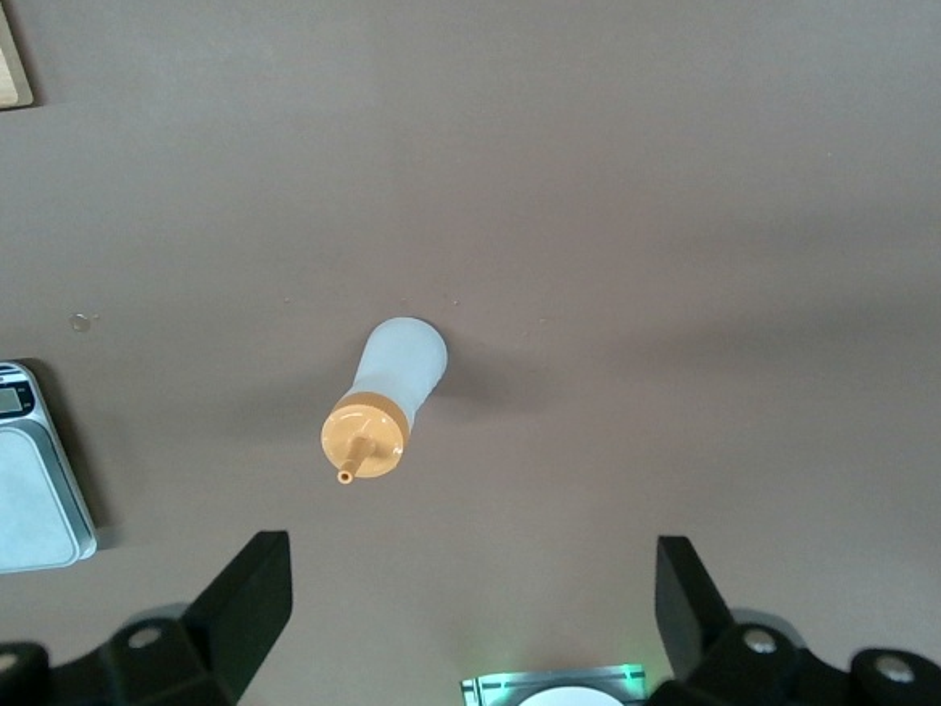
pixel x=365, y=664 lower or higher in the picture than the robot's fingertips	lower
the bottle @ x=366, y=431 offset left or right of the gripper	8 cm left
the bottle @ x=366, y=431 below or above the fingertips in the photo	above
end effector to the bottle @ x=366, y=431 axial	23 cm
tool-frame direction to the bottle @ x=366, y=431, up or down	down
